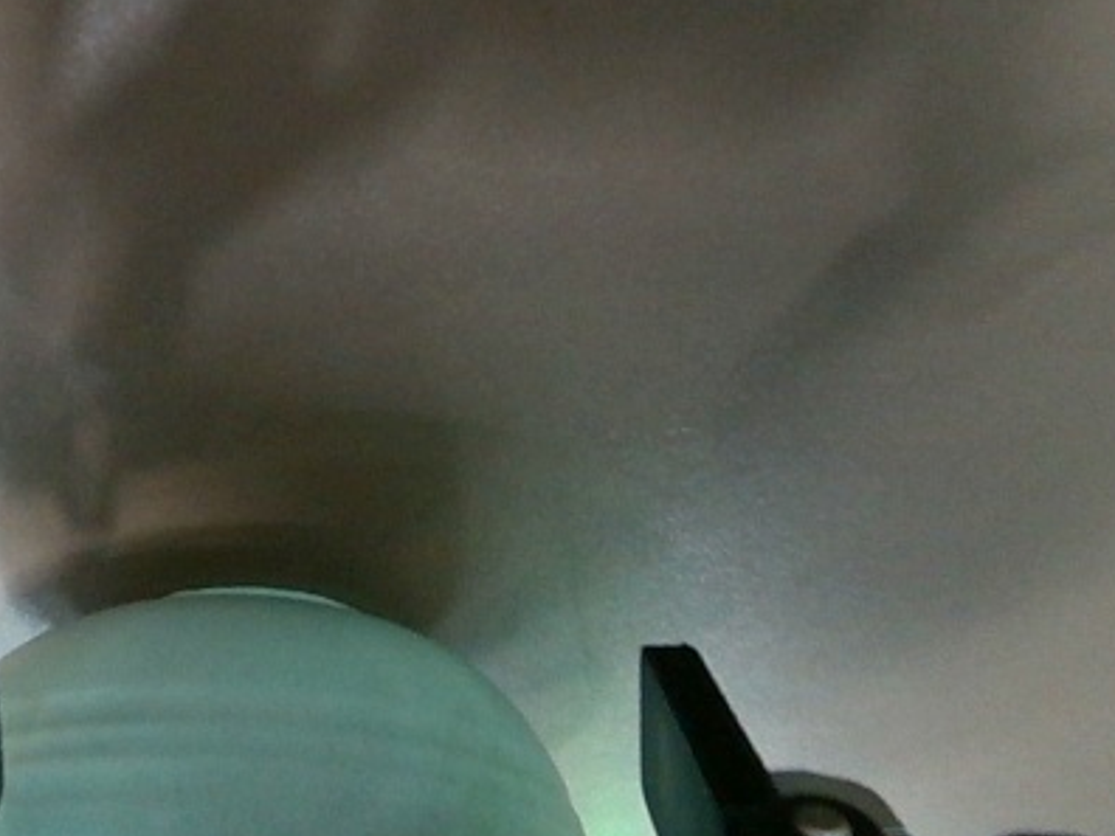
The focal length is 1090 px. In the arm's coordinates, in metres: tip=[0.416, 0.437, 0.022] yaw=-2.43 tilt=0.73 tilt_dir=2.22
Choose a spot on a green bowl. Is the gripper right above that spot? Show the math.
Green bowl: at (249, 769)
Where the gripper would land: (323, 659)
Gap right in the picture: about -0.009 m
Gap up in the picture: about 0.004 m
Picture right, in the arm's axes = (cos(yaw), sin(yaw)) = (cos(-2.43), sin(-2.43)) = (-0.757, -0.653)
Picture up, in the arm's axes = (-sin(yaw), cos(yaw)) = (0.653, -0.757)
Move = gap right * picture right + gap up * picture up = -0.009 * (-0.757, -0.653) + 0.004 * (0.653, -0.757) = (0.009, 0.003) m
Target = tip + move = (0.416, 0.437) + (0.009, 0.003) = (0.425, 0.440) m
Distance to move = sqrt(0.009^2 + 0.003^2) = 0.009 m
Lined up (within 0.02 m)? 0.009 < 0.02, so yes
